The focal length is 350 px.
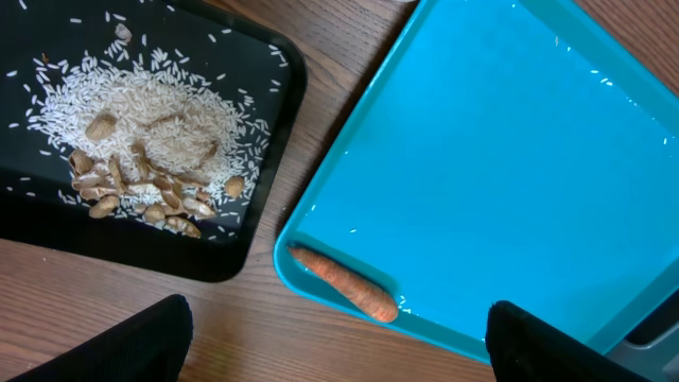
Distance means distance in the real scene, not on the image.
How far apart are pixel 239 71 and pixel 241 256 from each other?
13.8 cm

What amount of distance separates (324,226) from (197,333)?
169mm

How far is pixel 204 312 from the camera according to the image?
1.067 ft

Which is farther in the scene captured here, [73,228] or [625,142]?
[625,142]

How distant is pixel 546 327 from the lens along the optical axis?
0.075m

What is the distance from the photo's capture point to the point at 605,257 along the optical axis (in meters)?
0.359

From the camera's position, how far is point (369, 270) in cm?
32.6

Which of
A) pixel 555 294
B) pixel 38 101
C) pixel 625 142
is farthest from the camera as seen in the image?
pixel 555 294

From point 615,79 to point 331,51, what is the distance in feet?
0.761

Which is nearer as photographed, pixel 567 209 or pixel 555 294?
pixel 567 209

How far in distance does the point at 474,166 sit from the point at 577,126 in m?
0.094

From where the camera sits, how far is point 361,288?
306 mm

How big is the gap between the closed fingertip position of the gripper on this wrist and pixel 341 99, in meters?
0.193

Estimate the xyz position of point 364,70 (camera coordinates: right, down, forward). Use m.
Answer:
(0.017, -0.089, 0.251)

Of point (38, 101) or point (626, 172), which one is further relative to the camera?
point (626, 172)

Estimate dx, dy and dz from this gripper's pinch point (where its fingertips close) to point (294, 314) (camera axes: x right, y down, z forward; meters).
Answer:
(-0.045, 0.087, 0.245)

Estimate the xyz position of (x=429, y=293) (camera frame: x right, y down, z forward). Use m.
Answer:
(0.089, 0.102, 0.348)

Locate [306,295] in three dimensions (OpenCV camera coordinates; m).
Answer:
(-0.031, 0.093, 0.309)

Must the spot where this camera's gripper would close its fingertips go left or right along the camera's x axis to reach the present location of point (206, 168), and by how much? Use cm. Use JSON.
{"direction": "left", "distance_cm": 9.9}

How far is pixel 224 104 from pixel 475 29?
18.9 cm

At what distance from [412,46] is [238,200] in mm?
177

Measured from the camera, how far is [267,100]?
0.249 m

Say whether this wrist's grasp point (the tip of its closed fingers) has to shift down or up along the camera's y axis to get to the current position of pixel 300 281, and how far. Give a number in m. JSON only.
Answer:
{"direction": "down", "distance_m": 0.046}

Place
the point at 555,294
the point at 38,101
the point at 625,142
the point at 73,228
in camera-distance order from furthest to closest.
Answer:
the point at 555,294
the point at 625,142
the point at 73,228
the point at 38,101

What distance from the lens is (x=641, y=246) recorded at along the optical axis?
0.360m

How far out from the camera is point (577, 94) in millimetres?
280

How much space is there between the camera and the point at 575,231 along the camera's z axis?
1.114 feet
